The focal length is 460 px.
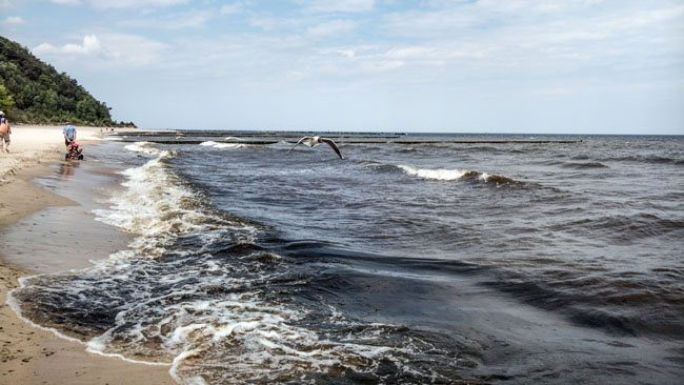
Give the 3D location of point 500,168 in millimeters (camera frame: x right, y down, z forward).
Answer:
(8304, -1241, 24234)

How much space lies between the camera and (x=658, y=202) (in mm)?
12445

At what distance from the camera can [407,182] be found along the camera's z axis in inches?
749

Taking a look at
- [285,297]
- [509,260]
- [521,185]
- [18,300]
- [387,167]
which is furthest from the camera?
[387,167]

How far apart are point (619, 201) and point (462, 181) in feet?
22.9

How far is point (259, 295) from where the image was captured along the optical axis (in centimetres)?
580

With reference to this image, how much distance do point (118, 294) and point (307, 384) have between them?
119 inches

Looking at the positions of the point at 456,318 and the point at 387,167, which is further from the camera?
the point at 387,167

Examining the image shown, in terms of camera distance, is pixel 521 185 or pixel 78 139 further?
pixel 78 139

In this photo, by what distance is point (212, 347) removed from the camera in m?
4.24

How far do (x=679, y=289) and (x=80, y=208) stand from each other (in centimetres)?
1074

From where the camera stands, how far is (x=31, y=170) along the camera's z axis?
46.9ft

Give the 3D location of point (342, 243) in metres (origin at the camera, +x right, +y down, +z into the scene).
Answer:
(0.01, 0.96, 8.73)

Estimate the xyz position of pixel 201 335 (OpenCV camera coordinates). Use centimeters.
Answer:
(-137, 139, 450)

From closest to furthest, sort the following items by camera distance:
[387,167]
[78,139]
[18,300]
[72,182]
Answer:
[18,300] < [72,182] < [387,167] < [78,139]

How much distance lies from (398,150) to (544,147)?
16.9 metres

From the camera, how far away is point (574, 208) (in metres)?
11.8

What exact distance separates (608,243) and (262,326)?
6.91m

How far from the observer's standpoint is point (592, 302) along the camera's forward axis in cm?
578

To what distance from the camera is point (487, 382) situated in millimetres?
3844

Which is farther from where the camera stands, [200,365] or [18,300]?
[18,300]

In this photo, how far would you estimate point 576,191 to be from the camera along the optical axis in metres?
14.6

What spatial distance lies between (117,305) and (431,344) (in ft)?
11.3
